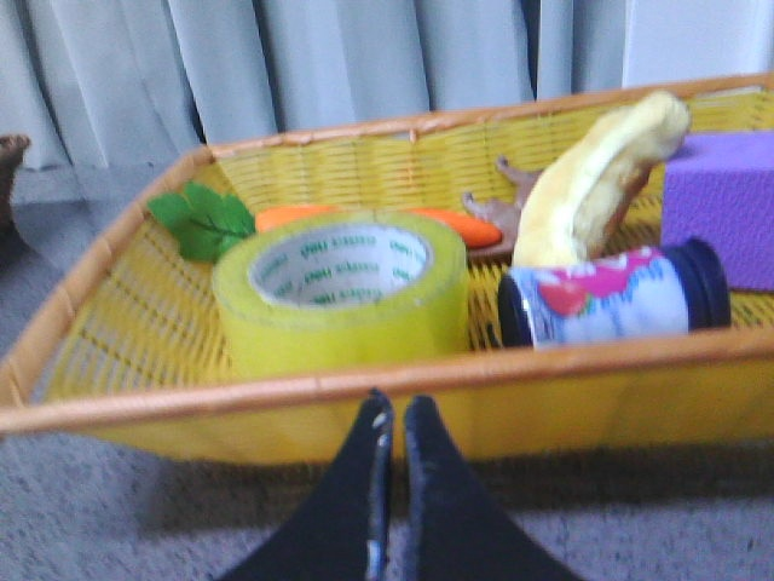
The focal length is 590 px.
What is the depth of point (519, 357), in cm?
16.3
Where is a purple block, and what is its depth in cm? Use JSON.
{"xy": [725, 190], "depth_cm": 27.4}
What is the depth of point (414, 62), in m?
0.590
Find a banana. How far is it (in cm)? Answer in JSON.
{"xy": [593, 177], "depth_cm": 30.3}
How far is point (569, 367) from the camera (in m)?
0.161
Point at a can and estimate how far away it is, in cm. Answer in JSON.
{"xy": [612, 299], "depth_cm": 22.6}
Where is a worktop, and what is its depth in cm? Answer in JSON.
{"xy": [86, 534], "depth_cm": 21.6}
